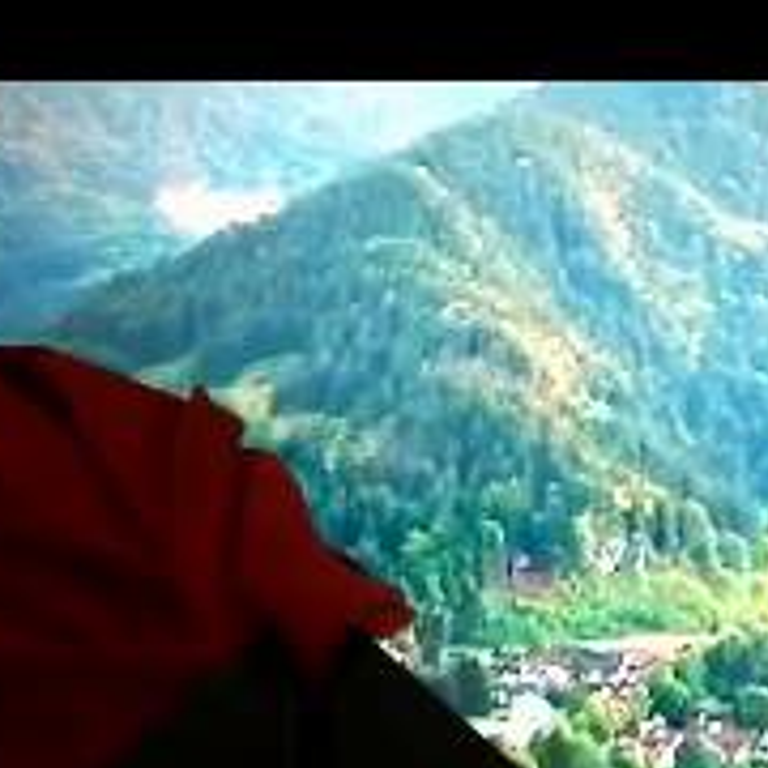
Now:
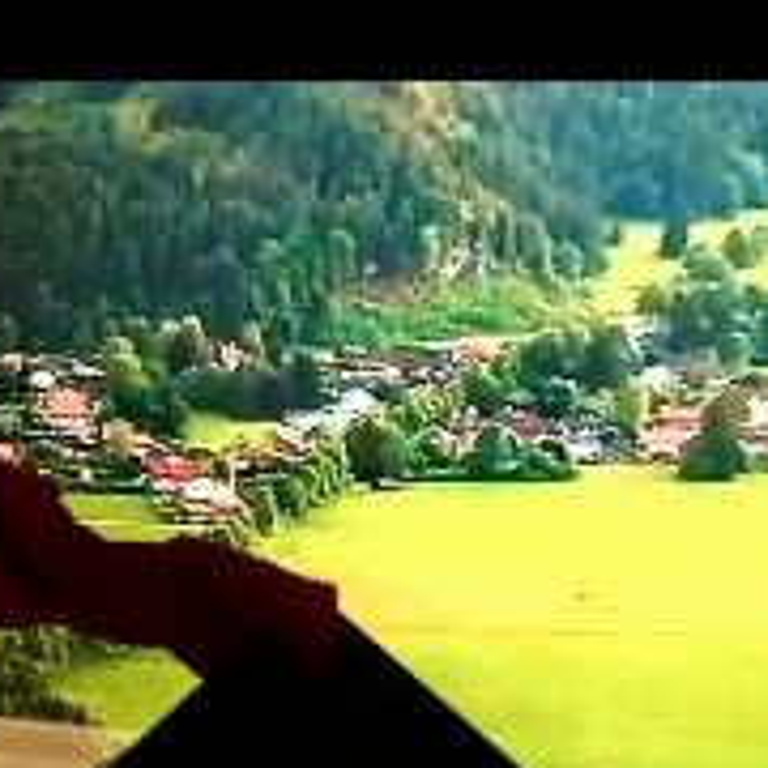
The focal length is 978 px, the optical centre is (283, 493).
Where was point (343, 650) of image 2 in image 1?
on the gripper
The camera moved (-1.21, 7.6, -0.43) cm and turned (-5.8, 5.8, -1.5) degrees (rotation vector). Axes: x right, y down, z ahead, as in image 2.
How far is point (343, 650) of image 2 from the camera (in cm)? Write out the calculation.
Match in image 1: it moves with the camera, so can't triangulate
Estimated depth ≈ 14.2 cm
